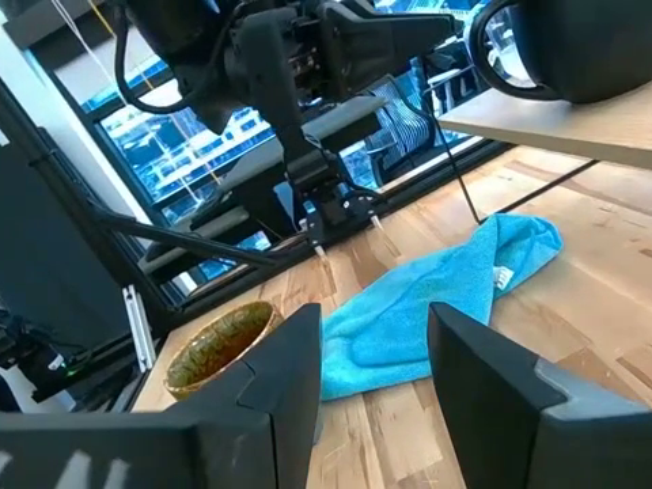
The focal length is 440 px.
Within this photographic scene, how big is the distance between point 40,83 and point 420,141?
112.85 inches

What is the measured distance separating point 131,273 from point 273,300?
27.4 cm

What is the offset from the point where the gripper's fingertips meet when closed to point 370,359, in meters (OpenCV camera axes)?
(0.028, 0.089, 0.302)

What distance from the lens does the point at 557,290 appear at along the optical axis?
38.6 cm

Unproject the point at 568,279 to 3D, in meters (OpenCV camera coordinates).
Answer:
(0.220, 0.031, 0.391)

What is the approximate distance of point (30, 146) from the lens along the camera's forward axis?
0.691 metres

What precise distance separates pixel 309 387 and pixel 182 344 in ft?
2.334

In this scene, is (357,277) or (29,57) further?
(29,57)

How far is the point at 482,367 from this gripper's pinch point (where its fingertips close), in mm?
37

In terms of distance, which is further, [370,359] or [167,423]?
[370,359]

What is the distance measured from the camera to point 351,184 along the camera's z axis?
792 mm

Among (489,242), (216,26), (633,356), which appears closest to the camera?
(633,356)

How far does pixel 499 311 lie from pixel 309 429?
0.355 metres

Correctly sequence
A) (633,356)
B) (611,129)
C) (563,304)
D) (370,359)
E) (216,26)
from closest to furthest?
(611,129) → (633,356) → (216,26) → (563,304) → (370,359)

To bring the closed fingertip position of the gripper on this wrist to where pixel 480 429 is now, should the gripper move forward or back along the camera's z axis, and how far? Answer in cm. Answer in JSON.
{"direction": "back", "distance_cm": 3.3}

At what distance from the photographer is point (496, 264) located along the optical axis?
447 mm

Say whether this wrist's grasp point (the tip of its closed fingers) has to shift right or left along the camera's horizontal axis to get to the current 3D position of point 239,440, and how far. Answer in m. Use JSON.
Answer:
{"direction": "left", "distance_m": 0.022}

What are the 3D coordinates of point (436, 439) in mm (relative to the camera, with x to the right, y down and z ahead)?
(80, 140, 312)

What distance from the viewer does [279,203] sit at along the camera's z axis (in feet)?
3.732

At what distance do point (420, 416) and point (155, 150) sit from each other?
3.565m

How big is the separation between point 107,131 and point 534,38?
3705mm

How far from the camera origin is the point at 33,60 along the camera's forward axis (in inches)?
130.34

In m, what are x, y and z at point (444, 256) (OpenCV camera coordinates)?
(0.134, 0.013, 0.492)

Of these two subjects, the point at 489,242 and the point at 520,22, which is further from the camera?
the point at 489,242

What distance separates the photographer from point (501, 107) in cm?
40.5

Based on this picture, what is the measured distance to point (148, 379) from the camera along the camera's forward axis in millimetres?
672

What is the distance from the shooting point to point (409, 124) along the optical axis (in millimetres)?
2835
